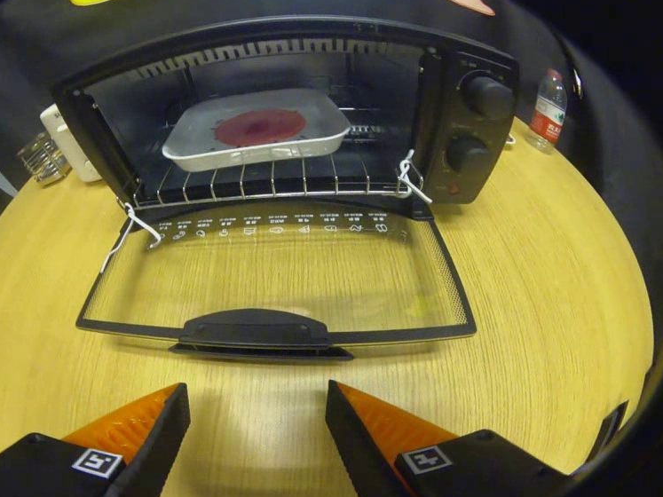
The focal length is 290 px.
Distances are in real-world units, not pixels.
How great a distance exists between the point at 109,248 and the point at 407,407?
0.922ft

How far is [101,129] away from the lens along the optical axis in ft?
0.425

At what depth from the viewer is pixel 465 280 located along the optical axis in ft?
0.680

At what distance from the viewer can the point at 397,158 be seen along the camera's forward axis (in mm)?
217

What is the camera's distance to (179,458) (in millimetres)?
106

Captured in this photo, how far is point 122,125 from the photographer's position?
153mm

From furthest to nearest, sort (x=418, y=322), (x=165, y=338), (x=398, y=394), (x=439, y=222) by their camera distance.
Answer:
1. (x=439, y=222)
2. (x=418, y=322)
3. (x=398, y=394)
4. (x=165, y=338)

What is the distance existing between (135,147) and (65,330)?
18.5cm

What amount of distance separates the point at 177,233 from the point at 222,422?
0.170 metres

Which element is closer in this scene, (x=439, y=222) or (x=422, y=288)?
(x=422, y=288)

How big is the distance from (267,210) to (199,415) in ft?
0.604

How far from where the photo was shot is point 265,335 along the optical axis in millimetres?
130

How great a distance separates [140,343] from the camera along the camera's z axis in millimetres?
152

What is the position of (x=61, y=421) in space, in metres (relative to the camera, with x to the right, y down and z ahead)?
(-0.187, 0.146, 0.095)

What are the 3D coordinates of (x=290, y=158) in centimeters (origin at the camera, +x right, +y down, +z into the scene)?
(-2.6, -7.5, 19.6)

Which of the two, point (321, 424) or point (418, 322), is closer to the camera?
point (321, 424)

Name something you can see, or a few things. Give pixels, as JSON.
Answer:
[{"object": "open glass door", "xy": [276, 276]}]

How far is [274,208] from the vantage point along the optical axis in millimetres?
233
